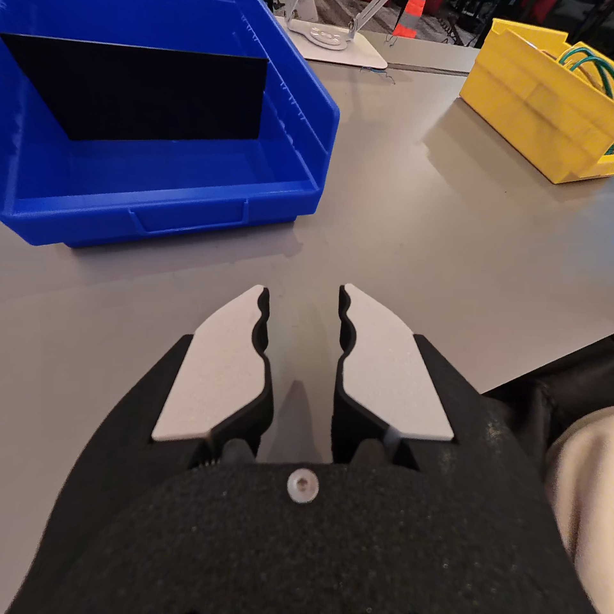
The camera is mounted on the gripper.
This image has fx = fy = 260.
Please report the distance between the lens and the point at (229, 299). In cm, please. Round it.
20cm or so.
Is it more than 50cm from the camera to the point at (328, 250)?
No.
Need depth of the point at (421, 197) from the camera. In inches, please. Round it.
Maybe 13in.
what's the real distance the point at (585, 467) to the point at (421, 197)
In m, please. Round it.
They're about 0.30m apart.
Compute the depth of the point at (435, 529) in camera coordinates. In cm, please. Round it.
4cm, roughly.
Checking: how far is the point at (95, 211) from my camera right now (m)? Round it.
Roughly 0.16m.
